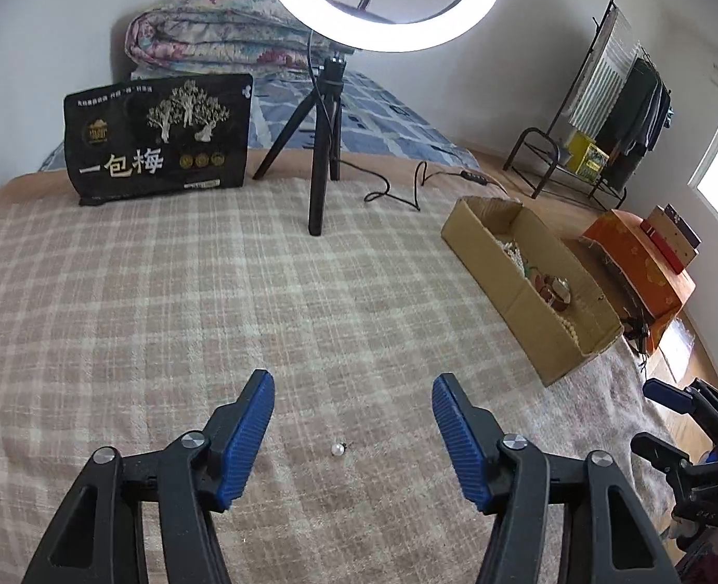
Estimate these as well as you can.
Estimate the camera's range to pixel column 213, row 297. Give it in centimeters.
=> From the lens, pixel column 213, row 297 is about 26.2 centimeters away.
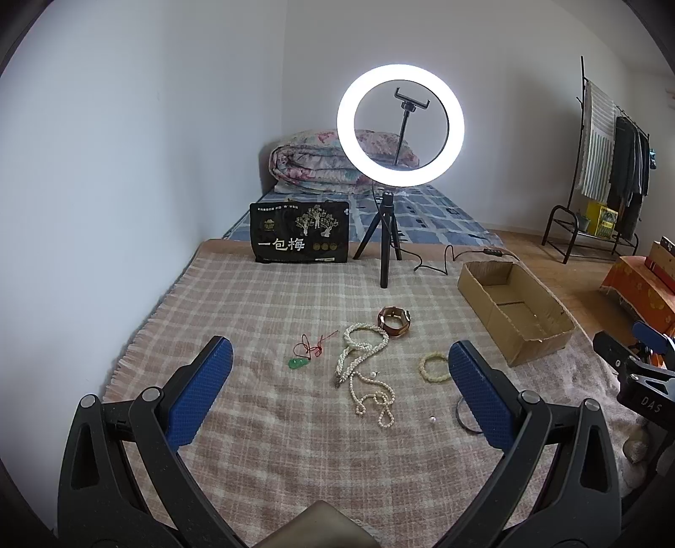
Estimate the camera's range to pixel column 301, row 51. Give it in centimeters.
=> From the lens, pixel column 301, row 51 is about 126.4 centimeters away.
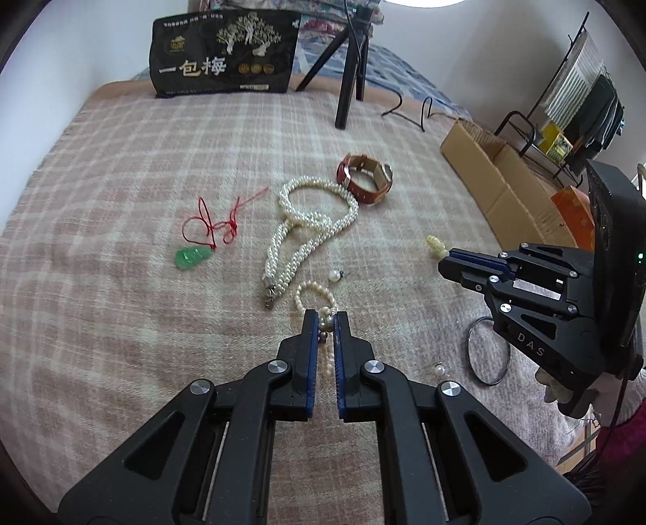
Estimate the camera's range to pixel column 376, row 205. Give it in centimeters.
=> From the lens, pixel column 376, row 205 is about 24.8 centimeters away.
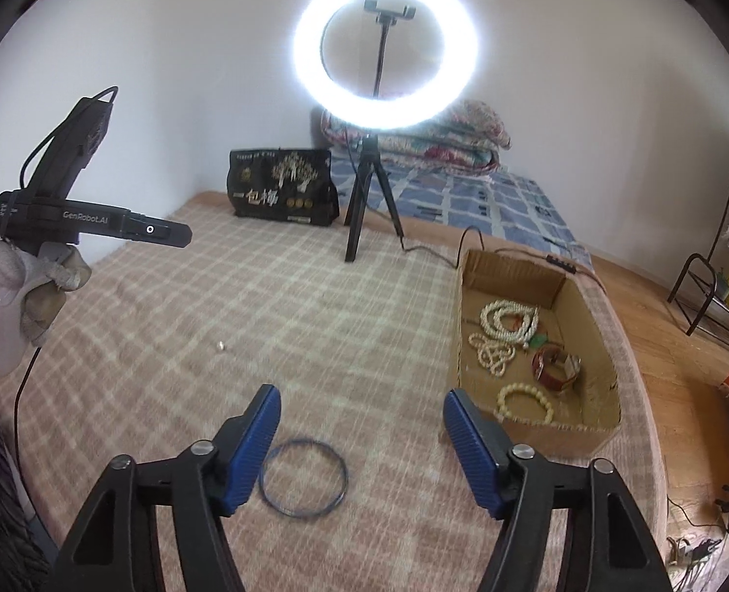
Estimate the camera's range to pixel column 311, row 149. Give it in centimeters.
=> From the lens, pixel column 311, row 149 is about 49.9 centimeters away.
